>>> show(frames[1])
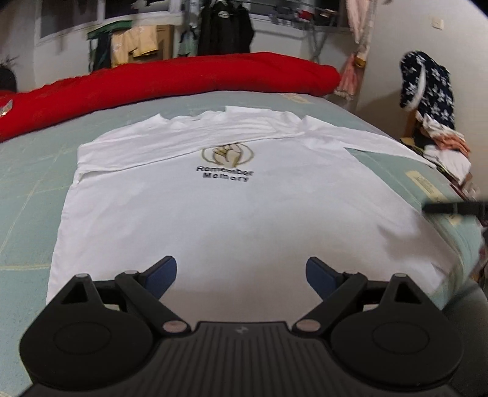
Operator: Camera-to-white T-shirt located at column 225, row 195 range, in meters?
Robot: about 0.265 m
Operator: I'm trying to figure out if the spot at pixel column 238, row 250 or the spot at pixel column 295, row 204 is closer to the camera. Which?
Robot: the spot at pixel column 238, row 250
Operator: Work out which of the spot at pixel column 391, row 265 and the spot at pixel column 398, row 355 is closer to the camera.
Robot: the spot at pixel column 398, row 355
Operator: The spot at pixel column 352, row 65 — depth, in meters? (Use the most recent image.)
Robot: about 1.607 m
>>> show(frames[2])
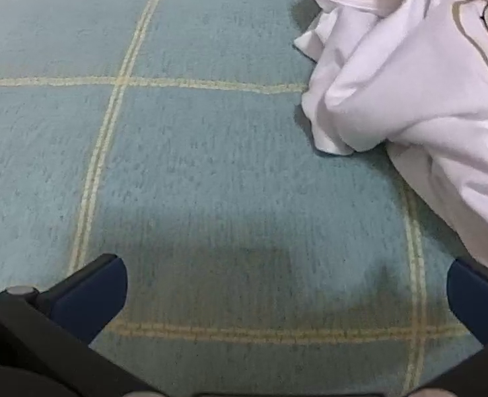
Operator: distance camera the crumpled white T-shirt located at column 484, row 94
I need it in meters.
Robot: about 0.169 m
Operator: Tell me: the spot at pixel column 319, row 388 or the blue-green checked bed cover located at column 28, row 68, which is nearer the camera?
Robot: the spot at pixel column 319, row 388
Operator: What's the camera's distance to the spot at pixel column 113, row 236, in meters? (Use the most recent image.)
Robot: about 0.222 m
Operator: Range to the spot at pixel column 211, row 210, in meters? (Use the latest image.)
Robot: about 0.230 m
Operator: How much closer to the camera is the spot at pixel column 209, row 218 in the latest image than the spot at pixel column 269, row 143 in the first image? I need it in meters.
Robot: 0.153 m
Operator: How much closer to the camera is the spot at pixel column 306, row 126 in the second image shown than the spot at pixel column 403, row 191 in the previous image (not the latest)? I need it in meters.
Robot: 0.068 m
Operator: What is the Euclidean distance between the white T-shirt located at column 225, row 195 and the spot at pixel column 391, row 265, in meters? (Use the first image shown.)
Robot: about 0.205 m
